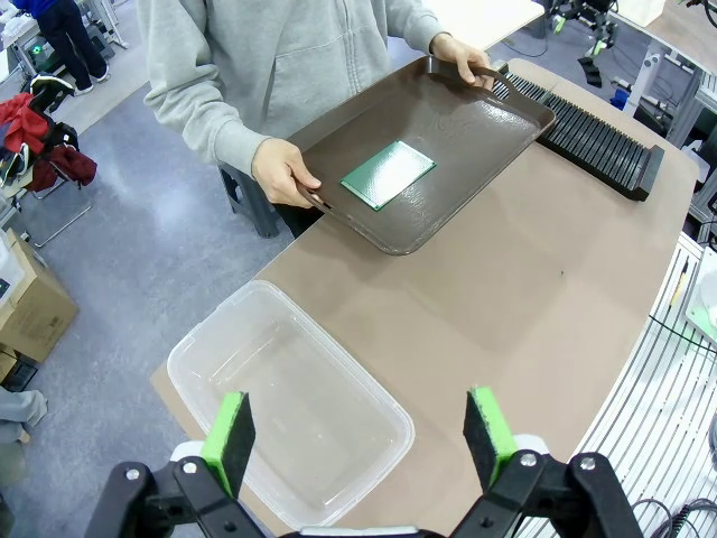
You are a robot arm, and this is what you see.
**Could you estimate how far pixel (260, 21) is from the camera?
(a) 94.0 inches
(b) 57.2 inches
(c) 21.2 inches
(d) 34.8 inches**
c

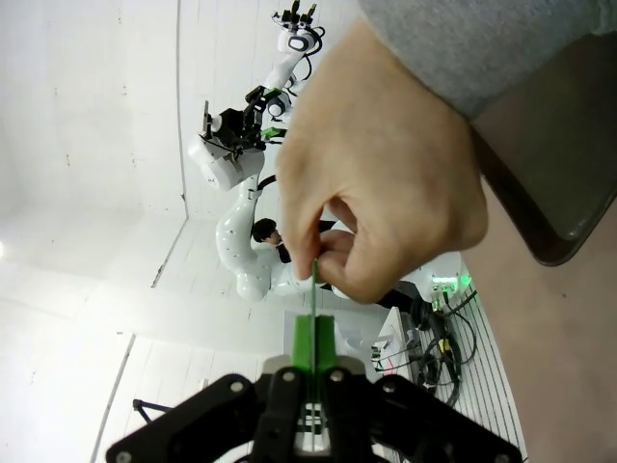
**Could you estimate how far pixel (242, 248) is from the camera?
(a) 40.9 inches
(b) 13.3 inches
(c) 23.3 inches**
a

